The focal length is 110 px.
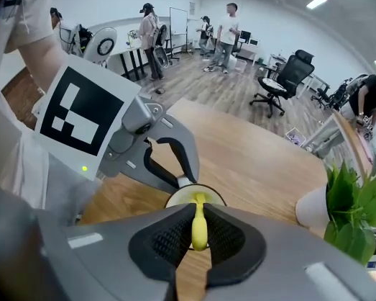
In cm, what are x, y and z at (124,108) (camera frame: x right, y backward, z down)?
(-5.3, -8.2, -3.5)

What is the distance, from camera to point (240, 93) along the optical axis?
200.8 centimetres

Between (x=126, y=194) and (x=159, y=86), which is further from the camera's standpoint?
(x=159, y=86)

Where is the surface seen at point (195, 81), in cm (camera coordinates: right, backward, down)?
(14.1, -227.6, -159.0)

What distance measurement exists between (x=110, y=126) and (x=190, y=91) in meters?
2.280

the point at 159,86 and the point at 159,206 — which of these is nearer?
the point at 159,206

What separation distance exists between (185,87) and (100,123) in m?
2.427

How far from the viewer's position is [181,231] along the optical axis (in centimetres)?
7.5

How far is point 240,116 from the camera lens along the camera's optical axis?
1586 millimetres

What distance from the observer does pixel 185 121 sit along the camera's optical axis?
0.344m

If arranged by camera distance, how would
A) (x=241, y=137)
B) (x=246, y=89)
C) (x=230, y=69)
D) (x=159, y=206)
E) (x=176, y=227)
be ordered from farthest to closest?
1. (x=230, y=69)
2. (x=246, y=89)
3. (x=241, y=137)
4. (x=159, y=206)
5. (x=176, y=227)

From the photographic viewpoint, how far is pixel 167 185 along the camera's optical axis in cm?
15.5

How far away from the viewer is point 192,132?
0.315 meters

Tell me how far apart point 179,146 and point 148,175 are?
0.184ft

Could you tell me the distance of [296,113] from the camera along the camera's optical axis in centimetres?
167.9

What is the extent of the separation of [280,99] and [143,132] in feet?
10.451

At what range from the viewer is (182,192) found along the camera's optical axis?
0.138 meters
